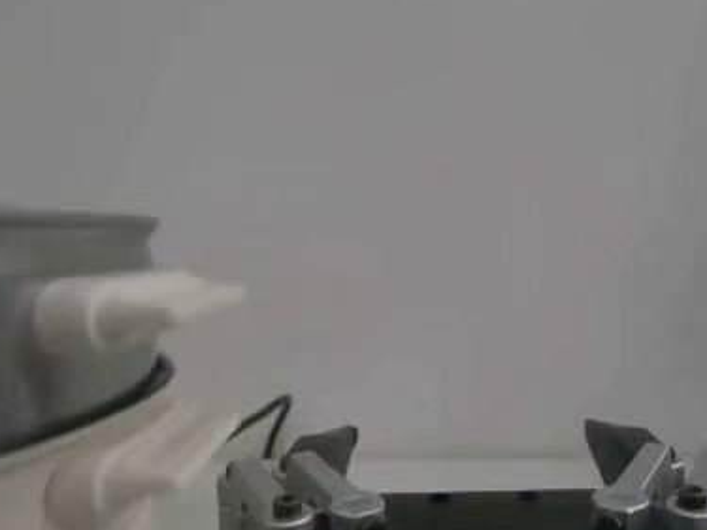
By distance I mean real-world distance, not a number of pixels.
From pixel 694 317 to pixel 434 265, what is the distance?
0.851 ft

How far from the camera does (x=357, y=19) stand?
22.00 inches

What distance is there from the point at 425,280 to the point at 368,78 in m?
0.185

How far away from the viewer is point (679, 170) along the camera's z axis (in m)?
0.549

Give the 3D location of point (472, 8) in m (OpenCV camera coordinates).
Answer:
(0.106, -0.226, 0.551)

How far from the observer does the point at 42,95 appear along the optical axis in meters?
0.584

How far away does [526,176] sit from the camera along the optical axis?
55.9 cm

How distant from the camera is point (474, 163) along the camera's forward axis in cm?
56.1

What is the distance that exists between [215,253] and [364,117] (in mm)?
180

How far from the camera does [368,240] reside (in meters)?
0.573

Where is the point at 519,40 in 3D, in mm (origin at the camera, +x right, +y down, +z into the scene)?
(149, -200, 550)

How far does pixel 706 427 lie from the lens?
56.2 cm

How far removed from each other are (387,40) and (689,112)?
28.5 centimetres

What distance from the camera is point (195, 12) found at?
56.9 centimetres

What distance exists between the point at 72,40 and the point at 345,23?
0.229m

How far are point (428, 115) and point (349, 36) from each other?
9.5cm

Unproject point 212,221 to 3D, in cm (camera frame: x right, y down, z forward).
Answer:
(-12.2, -3.7, 58.3)

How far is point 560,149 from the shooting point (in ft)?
1.820
